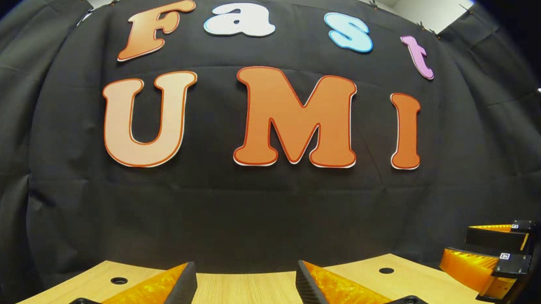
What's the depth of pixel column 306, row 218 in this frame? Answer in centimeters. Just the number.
54

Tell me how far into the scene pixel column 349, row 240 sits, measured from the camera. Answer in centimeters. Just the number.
56

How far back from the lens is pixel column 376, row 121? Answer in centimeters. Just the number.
62

